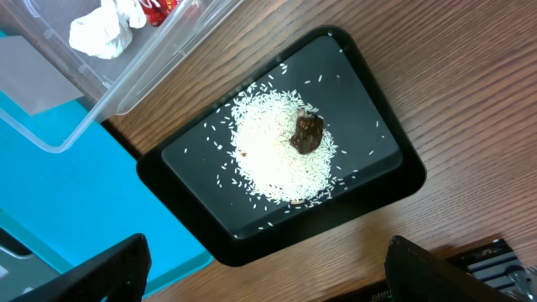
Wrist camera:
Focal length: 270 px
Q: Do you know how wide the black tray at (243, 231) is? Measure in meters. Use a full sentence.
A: Side to side, the width of the black tray at (243, 231) is about 0.194 m.
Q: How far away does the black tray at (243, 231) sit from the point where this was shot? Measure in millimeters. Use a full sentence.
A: The estimated depth of the black tray at (243, 231) from the camera is 383 mm.
